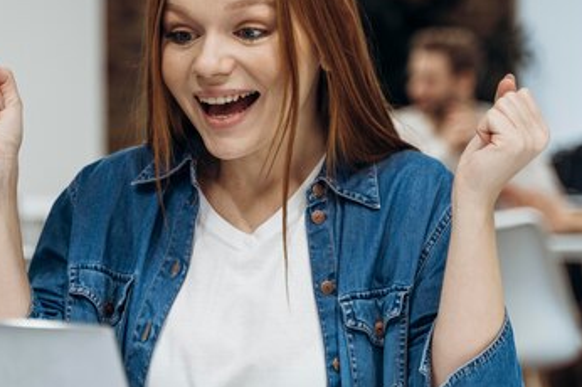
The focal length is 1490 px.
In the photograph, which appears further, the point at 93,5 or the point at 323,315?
the point at 93,5

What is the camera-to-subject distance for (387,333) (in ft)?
5.06

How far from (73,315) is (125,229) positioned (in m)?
0.11

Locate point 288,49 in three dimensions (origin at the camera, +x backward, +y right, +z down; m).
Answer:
(-1.55, 0.00, -0.15)

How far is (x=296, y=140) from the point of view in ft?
5.49

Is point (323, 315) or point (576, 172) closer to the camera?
point (323, 315)

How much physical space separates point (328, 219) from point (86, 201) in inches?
11.1

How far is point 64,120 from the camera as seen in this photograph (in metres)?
6.12

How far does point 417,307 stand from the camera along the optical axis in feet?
5.09

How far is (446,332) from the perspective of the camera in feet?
4.80

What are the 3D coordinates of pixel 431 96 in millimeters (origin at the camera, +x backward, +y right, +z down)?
(-4761, 446, -307)

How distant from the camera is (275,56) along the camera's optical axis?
61.2 inches

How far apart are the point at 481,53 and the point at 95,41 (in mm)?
3030

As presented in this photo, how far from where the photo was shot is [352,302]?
61.0 inches

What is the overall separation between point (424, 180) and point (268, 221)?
7.1 inches

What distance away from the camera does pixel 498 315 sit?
4.79 feet

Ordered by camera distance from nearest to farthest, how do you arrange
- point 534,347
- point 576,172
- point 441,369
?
point 441,369, point 534,347, point 576,172

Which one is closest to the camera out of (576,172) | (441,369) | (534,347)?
(441,369)

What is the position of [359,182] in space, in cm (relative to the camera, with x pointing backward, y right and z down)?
(-161, 7, -1)

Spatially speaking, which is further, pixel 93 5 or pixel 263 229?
pixel 93 5

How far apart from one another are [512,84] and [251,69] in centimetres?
27

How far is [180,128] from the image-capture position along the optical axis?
5.56 ft

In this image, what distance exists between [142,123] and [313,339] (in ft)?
1.16
